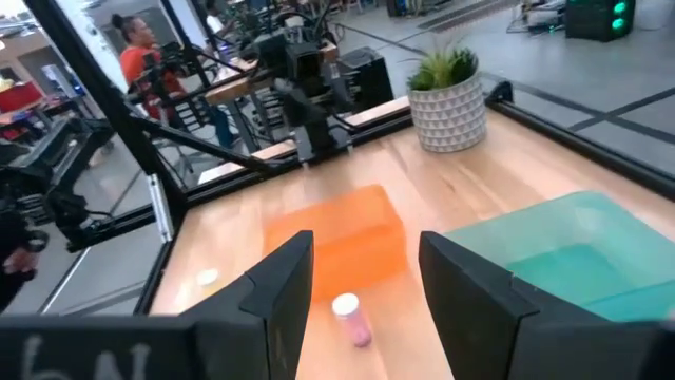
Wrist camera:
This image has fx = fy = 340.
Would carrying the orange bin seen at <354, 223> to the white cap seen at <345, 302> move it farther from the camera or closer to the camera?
closer
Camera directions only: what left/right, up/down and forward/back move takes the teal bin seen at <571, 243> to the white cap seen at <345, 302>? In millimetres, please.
left 268mm, down 54mm and back 44mm
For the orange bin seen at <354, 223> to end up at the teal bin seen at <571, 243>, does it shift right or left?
right
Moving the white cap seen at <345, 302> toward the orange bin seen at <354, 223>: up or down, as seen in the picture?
up
